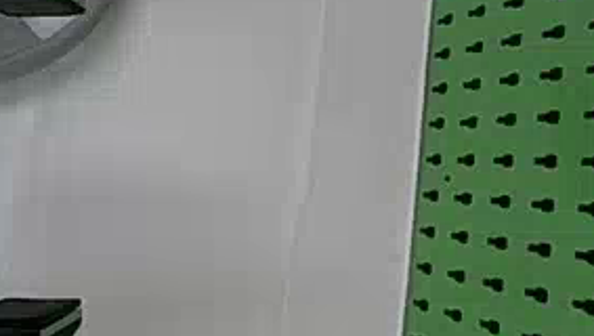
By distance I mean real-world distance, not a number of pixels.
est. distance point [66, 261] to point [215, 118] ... 18.7 cm.
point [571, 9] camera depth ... 51.3 cm.
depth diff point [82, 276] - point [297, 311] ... -13.8 cm.
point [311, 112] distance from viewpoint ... 53.0 cm.
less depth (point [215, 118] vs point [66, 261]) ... Point [66, 261].
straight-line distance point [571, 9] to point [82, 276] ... 58.1 cm.
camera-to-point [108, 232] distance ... 39.6 cm.
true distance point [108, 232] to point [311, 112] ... 25.7 cm.
